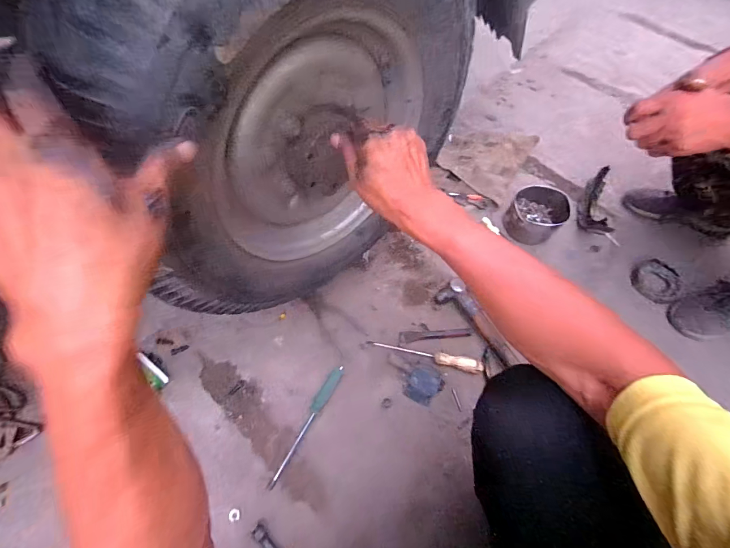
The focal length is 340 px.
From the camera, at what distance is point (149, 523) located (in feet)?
0.736

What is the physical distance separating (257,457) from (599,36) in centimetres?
182.8

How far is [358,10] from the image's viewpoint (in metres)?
0.337

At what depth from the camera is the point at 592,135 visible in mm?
1019

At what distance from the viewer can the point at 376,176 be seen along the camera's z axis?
347 mm

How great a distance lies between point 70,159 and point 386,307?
26.49 inches

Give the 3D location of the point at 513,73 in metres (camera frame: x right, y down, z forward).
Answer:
(0.499, -0.674, 1.128)

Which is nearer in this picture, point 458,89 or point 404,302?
point 458,89

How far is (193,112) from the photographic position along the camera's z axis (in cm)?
27.1

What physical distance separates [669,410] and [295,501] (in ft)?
2.004

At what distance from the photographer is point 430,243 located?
1.143 ft

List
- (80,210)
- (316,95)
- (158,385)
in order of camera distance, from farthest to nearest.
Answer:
1. (158,385)
2. (316,95)
3. (80,210)

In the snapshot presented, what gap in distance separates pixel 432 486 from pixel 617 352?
0.530 meters

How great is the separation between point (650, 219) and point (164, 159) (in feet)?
3.699

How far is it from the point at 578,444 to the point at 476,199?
2.274ft

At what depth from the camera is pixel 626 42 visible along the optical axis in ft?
4.030

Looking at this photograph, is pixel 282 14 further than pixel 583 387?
No

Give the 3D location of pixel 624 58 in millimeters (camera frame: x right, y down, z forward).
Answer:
(932, -775, 1206)

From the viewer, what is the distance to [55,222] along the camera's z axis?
0.177 m

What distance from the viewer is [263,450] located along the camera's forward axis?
2.163 ft

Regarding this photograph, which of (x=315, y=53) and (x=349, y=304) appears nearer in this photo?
(x=315, y=53)

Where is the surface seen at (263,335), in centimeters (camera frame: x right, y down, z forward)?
(-22.9, 13.9, 76.1)

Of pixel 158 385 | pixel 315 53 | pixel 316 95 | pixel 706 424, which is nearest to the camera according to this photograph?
pixel 706 424
